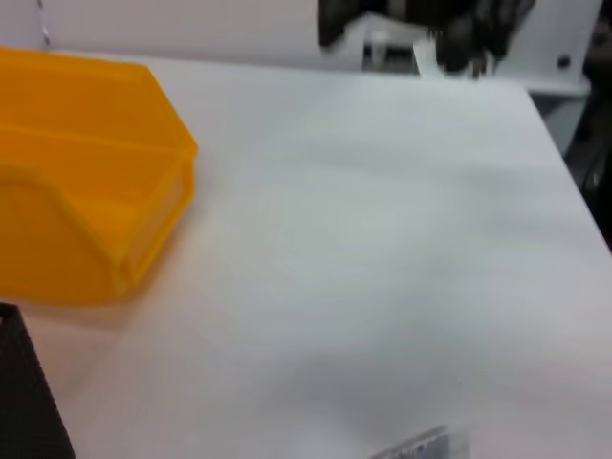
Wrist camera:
**Could you estimate how far the spot at pixel (x=129, y=230) is from the camera?
[a] 354 millimeters [b] 117 millimeters [c] 169 millimeters [d] 244 millimeters**
a

**Could you estimate how far the spot at pixel (x=381, y=223) is from the camera?
[a] 893 millimeters [b] 264 millimeters [c] 486 millimeters [d] 1641 millimeters**
c

**Could you estimate how far the spot at pixel (x=35, y=419) is from the camera?
[a] 513 millimeters [b] 252 millimeters**
b

**Could you estimate how far the spot at pixel (x=482, y=196) is from the camera?
[a] 527 millimeters [b] 892 millimeters**
a

**Could you estimate how far the spot at pixel (x=352, y=300) is from the camera?
[a] 408 millimeters [b] 731 millimeters**
a

**Could you estimate how far the spot at pixel (x=102, y=52) is from the camera?
[a] 1375 millimeters [b] 743 millimeters**
b

**The spot at pixel (x=102, y=52) from the spot at pixel (x=35, y=419), distance?
[a] 376 millimeters [b] 945 millimeters [c] 596 millimeters [d] 1499 millimeters**
c

